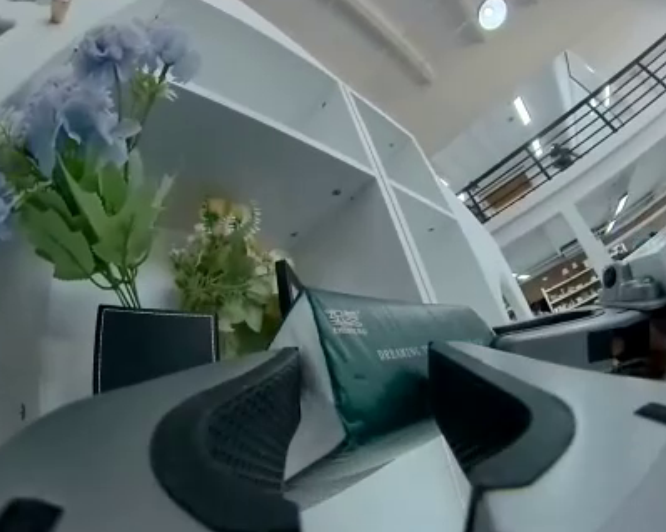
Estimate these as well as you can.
Q1. Who is nearer to the camera, point (189, 62) or point (458, 434)?
A1. point (458, 434)

Q2. I want to know how far point (531, 50) is from the camera. Answer in millimeters. Number only.
A2. 2466

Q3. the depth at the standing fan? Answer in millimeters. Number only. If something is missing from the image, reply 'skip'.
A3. skip

Q4. Locate the pack with one point. If something is missing from the image, reply 'skip'.
A4. (381, 347)

